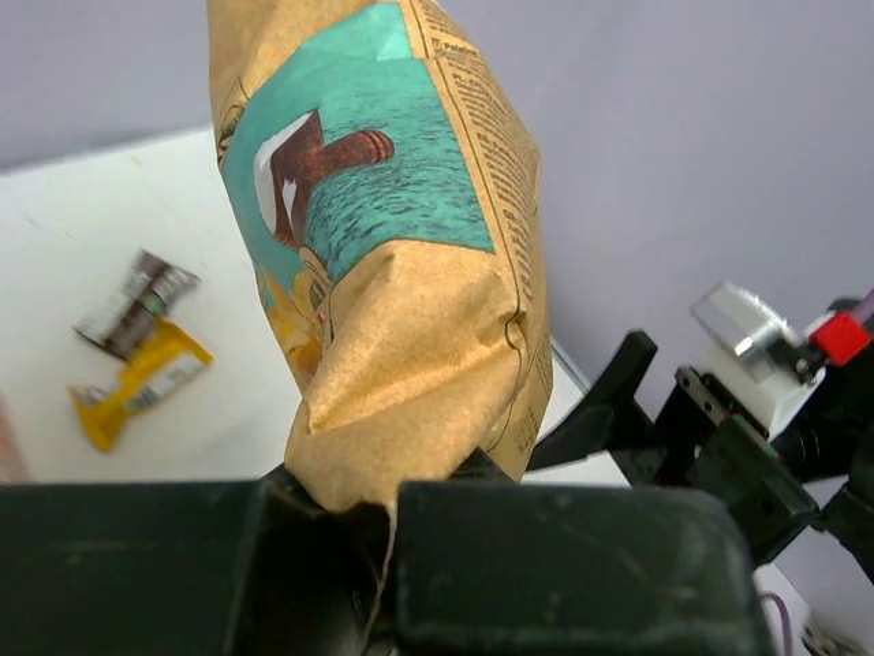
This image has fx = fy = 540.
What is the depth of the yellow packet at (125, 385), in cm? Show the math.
Physical size ≈ 12.2 cm
Edge pixels: (82, 424), (186, 334)
Apparent size = √((186 - 82)² + (424 - 334)²) = 138 px
Depth = focal length · physical size / apparent size = 540 · 12.2 / 138 = 47.7 cm
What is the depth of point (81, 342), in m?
0.516
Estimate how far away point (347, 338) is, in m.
0.089
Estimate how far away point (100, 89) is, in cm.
55.0
